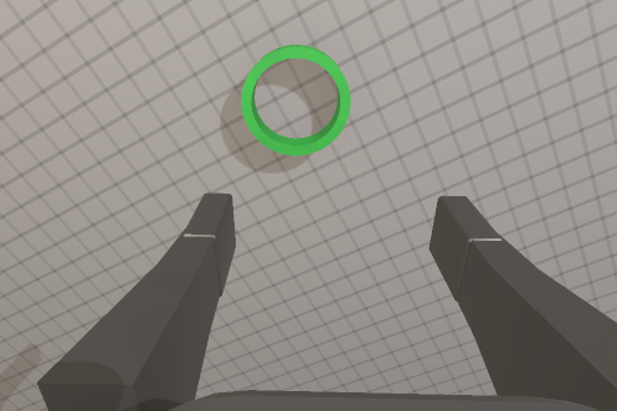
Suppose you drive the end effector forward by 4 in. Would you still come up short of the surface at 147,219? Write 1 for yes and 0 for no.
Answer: 1
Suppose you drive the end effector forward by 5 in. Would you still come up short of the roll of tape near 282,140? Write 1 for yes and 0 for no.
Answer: 1
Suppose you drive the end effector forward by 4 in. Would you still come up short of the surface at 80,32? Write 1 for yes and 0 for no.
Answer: 1
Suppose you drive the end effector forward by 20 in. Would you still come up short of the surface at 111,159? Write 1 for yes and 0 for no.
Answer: 0
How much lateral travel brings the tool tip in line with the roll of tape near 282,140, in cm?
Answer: 2.9 cm left.
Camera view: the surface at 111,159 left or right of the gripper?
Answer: Left.
